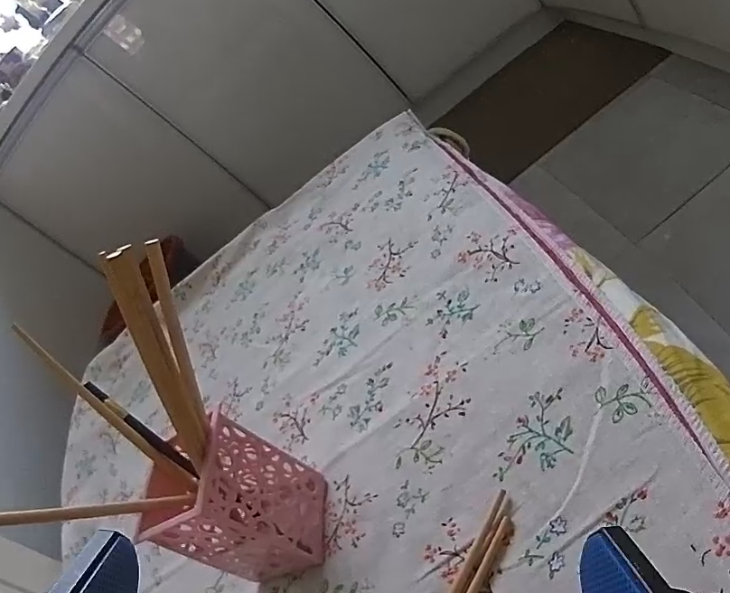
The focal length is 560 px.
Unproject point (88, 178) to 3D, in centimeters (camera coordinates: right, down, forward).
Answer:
(-60.8, -27.9, 111.3)

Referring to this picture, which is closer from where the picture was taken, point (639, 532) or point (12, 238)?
point (639, 532)

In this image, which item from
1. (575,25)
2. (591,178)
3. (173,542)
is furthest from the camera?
(575,25)

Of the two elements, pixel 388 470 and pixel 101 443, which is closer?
pixel 388 470

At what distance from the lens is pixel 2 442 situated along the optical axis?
70.5 cm

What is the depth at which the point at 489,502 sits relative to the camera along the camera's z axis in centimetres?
27.1

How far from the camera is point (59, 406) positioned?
34.01 inches

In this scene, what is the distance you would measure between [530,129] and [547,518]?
91.4cm

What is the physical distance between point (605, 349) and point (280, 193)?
1.065 m

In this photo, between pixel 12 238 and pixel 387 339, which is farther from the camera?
pixel 12 238

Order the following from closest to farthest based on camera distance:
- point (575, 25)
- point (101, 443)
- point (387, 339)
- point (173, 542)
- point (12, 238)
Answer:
point (173, 542), point (387, 339), point (101, 443), point (12, 238), point (575, 25)

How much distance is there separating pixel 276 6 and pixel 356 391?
92.9 cm

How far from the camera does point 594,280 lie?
309mm

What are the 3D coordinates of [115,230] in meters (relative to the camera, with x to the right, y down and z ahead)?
(-0.574, -0.166, 1.197)

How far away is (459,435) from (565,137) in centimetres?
78.2

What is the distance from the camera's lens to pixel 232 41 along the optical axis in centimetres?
104.1

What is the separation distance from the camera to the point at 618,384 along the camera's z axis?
0.839ft

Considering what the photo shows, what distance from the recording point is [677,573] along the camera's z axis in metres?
0.183

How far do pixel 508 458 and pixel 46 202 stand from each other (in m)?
1.197

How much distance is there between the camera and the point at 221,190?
3.982 ft

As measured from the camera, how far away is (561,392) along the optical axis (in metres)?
0.280

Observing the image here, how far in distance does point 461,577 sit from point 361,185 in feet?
1.380

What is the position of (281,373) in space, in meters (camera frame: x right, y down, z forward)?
(-0.073, 0.067, 0.483)
